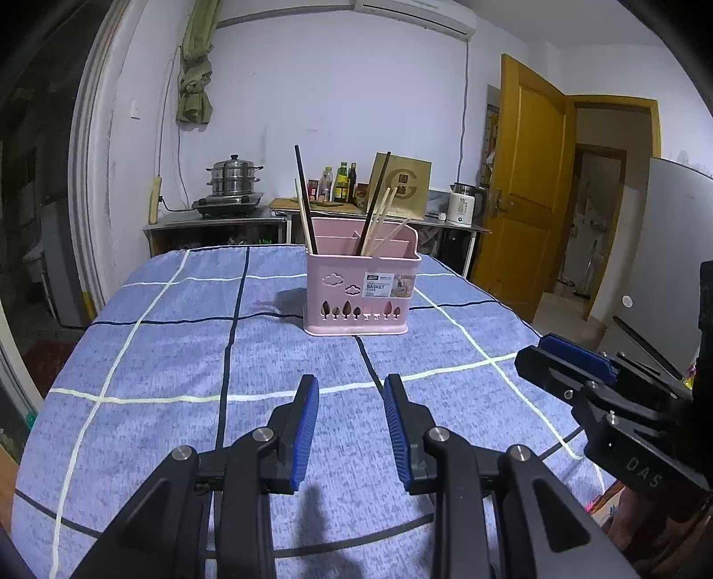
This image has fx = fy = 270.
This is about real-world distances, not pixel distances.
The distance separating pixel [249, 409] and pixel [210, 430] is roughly 2 inches.
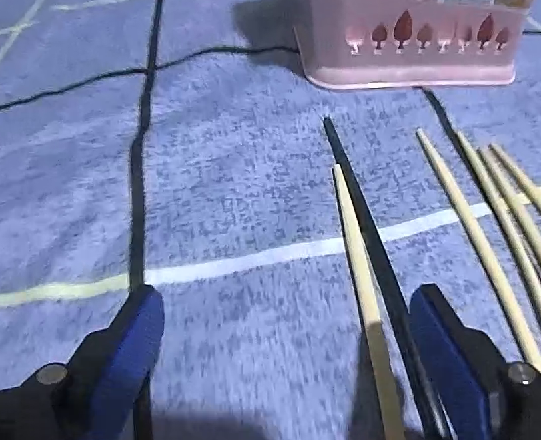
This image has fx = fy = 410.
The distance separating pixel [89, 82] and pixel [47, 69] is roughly 2 inches.
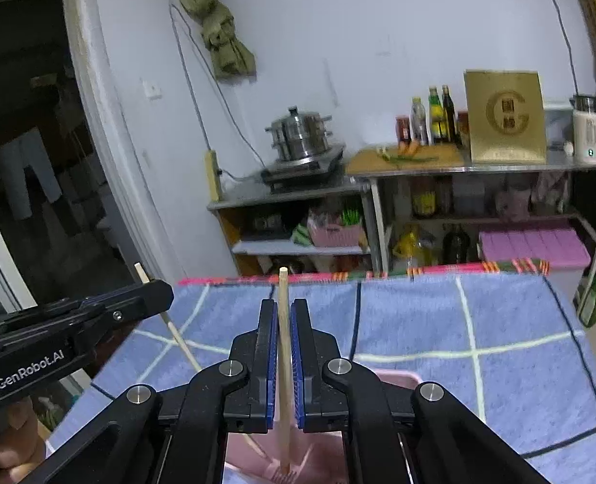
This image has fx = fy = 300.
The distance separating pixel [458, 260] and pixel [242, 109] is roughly 57 inches.
